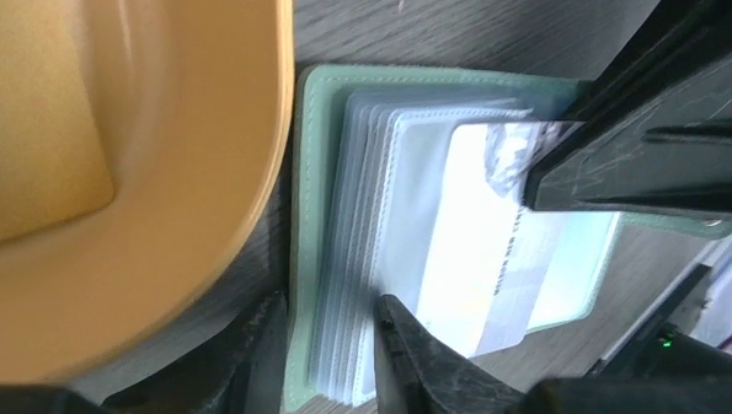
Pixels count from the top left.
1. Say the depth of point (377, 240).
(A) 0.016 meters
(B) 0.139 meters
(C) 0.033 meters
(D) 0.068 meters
B
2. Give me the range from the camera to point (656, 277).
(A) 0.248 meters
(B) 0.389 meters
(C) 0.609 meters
B
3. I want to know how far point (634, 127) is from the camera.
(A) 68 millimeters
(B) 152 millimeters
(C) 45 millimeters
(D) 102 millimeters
B
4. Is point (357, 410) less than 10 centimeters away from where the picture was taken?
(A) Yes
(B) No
B
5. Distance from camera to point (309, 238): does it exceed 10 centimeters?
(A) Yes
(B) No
A
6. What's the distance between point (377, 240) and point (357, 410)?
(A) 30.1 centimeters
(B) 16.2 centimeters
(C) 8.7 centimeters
C
